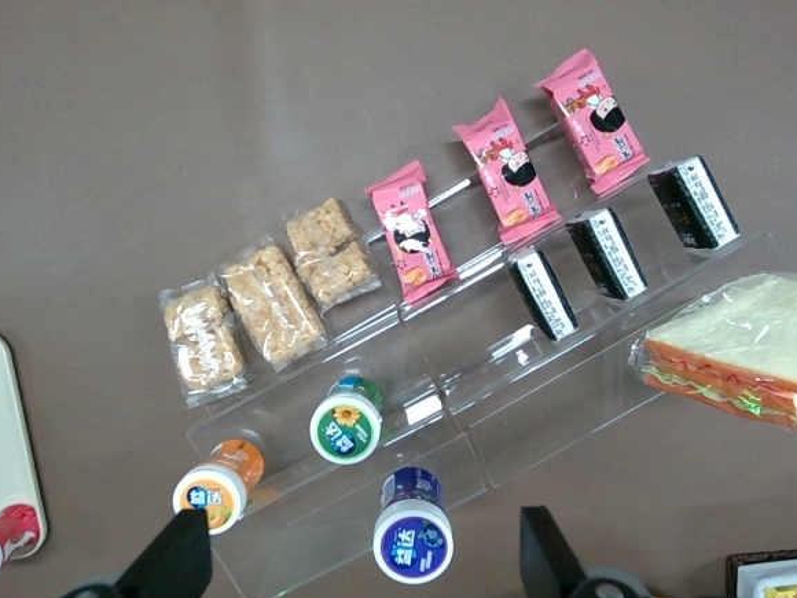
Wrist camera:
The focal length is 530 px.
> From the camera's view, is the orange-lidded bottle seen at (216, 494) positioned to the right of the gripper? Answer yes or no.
no
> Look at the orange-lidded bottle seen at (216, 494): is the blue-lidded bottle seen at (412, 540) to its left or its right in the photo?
right
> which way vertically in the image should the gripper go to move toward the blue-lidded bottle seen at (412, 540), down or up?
down
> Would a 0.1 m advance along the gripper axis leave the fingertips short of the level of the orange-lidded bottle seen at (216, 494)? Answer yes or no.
yes
